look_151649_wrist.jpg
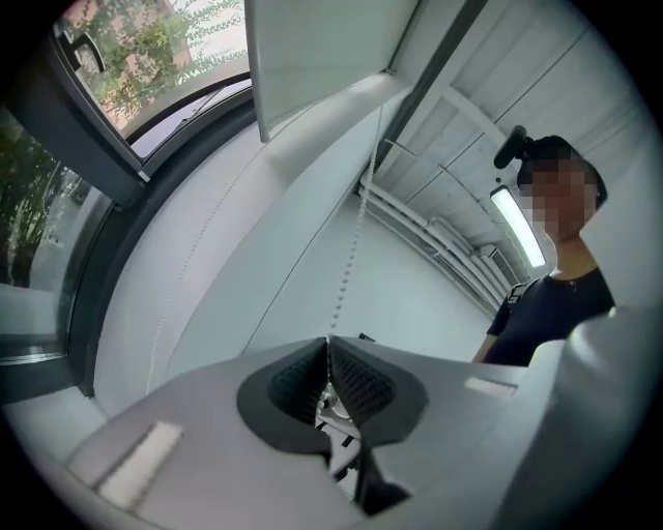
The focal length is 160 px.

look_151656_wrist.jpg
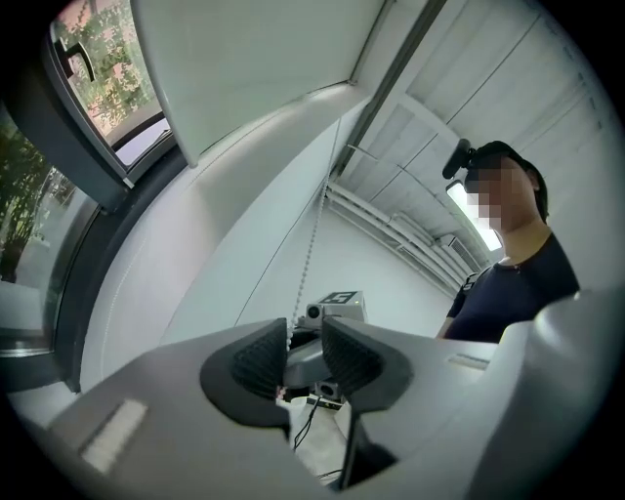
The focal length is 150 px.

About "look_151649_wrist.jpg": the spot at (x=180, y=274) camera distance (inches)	8.7
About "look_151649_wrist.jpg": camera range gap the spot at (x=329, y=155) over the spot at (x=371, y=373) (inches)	12.1
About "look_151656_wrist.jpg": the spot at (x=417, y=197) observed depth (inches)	64.6
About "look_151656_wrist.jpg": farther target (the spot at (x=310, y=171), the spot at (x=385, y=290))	spot at (x=385, y=290)
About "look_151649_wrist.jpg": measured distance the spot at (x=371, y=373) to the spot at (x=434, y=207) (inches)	92.2
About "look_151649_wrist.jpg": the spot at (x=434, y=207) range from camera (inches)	69.8
